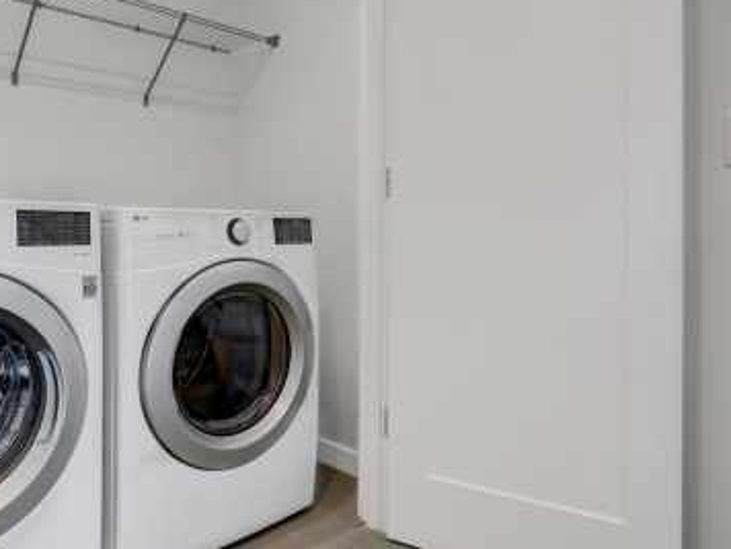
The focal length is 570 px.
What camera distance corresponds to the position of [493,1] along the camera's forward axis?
1469mm

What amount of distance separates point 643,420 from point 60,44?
2.26 m

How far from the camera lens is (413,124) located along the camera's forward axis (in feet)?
5.26

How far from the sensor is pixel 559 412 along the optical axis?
1.46 meters

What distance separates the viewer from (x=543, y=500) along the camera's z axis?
1.48 m

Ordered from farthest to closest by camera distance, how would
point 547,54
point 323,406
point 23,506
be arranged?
point 323,406, point 547,54, point 23,506

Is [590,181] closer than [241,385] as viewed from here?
Yes

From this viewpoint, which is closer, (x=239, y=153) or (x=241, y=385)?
(x=241, y=385)

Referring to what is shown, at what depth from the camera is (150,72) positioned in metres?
2.29

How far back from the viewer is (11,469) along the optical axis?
1.20 meters

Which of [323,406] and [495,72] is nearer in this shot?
[495,72]

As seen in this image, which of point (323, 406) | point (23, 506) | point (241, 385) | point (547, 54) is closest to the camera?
point (23, 506)

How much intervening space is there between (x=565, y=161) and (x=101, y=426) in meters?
1.30

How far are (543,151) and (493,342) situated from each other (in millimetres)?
505

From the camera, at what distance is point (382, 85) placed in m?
1.67

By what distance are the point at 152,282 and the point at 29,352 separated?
308mm

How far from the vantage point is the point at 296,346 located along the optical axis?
1.76 metres

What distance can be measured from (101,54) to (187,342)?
1.35 m

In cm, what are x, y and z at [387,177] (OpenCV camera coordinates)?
(6, -29, 169)

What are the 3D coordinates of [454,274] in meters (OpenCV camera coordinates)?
(0.24, 0.00, 1.56)

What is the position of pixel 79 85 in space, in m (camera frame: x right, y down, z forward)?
(-1.11, -0.73, 2.09)

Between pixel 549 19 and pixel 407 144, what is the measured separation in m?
0.48

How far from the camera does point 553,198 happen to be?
1430 millimetres
